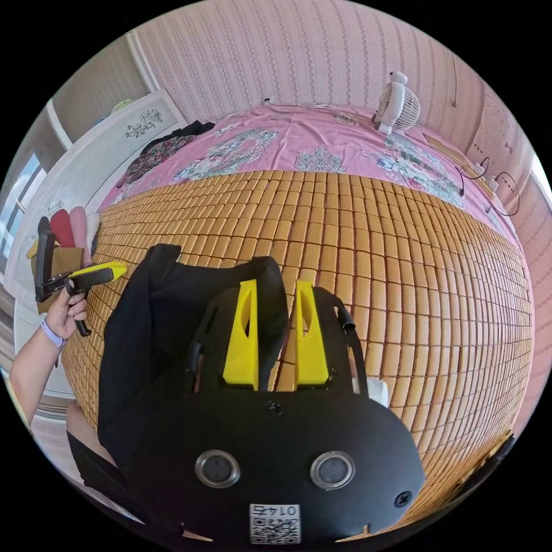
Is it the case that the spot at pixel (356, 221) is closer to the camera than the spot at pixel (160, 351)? No.
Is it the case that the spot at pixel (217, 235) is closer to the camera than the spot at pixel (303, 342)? No.
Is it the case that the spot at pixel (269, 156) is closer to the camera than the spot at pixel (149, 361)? No.
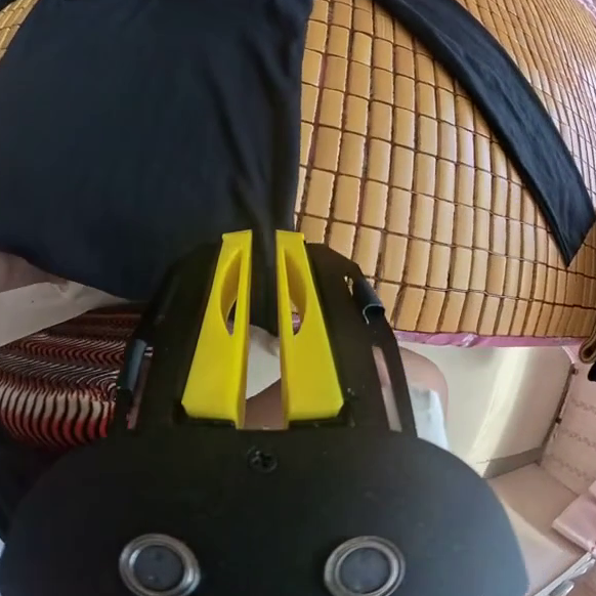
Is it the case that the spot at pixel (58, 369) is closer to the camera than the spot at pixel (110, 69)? No.
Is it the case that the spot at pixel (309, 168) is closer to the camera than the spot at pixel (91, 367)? Yes.
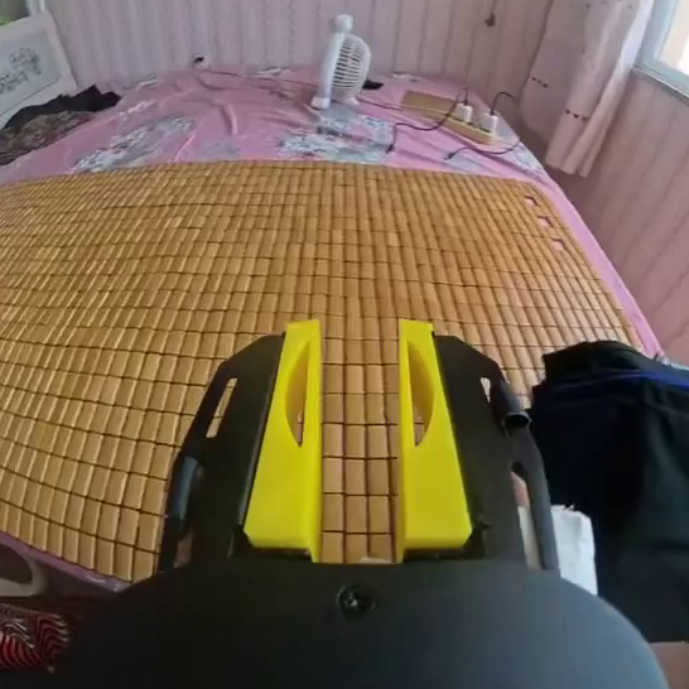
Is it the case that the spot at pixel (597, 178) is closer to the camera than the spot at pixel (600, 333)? No.
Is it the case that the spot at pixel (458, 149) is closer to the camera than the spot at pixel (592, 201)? Yes.
